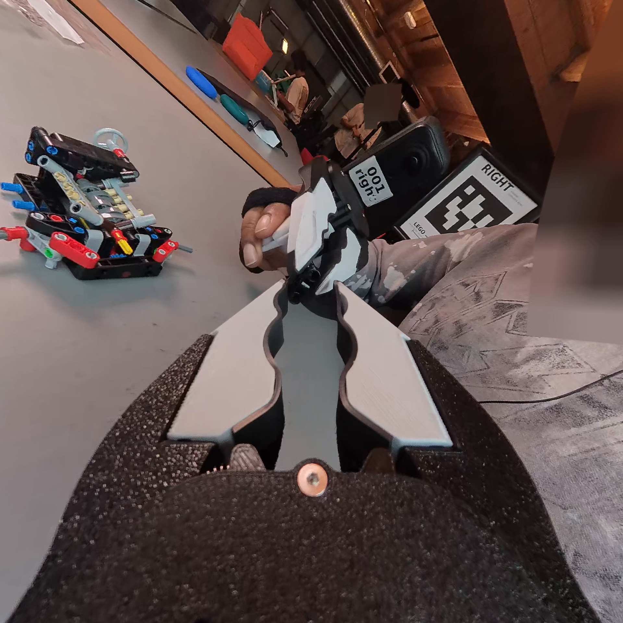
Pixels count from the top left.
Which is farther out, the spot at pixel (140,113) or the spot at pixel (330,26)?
spot at pixel (330,26)
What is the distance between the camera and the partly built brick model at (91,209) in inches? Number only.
6.6
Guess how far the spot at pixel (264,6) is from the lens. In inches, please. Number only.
161.4
